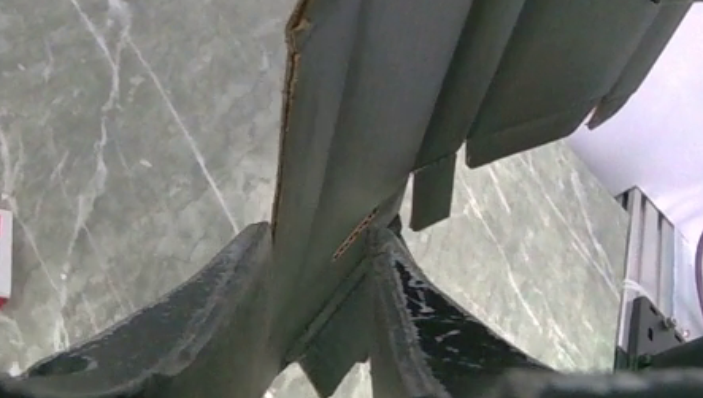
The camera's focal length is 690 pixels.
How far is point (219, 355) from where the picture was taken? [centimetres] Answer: 8.8
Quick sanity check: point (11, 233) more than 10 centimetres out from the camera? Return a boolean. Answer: true
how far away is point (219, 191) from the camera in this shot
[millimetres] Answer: 375
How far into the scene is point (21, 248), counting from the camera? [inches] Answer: 11.3
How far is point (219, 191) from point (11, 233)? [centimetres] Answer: 11.4
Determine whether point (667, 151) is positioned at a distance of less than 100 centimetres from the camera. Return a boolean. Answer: true
